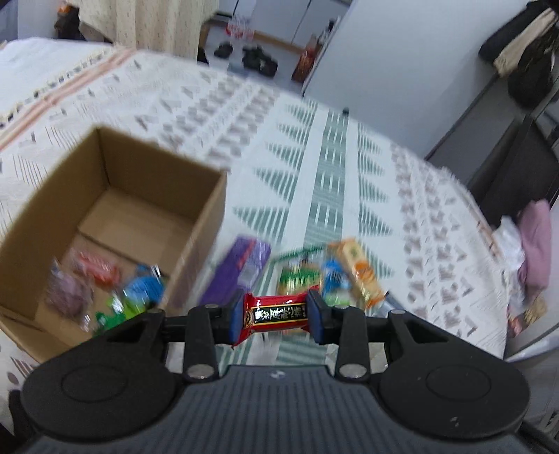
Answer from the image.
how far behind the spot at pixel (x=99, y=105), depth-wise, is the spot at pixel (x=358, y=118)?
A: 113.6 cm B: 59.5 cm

A

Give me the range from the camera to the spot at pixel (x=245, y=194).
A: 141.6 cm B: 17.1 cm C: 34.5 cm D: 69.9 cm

C

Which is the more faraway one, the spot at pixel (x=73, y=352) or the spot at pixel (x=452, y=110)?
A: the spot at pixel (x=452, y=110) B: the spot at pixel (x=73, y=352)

A

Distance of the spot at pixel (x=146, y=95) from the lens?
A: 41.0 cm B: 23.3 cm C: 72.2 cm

A

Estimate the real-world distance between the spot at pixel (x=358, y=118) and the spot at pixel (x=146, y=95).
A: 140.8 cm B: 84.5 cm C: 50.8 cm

A

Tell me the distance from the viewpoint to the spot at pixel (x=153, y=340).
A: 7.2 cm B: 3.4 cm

A

